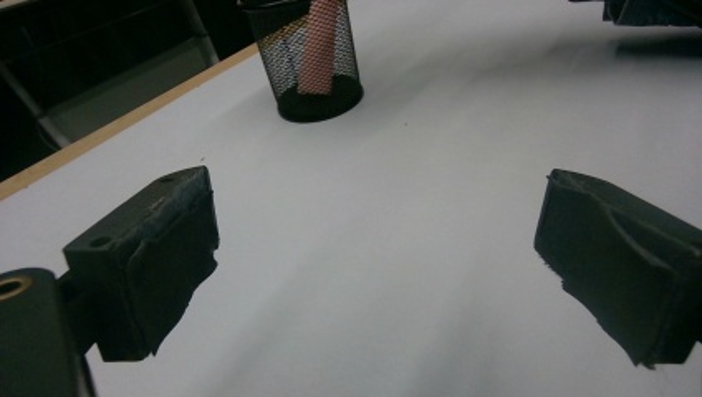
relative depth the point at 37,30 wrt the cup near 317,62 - 41.1 inches
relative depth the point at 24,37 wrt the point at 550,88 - 40.1 inches
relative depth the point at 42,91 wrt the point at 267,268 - 46.0 inches
